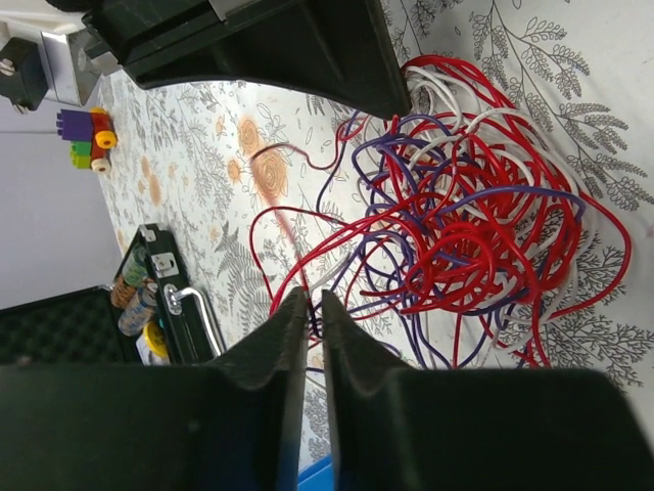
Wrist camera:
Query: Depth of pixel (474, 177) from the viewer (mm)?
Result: 172 mm
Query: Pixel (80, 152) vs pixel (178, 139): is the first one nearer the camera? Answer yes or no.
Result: No
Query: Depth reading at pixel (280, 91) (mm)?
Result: 295 mm
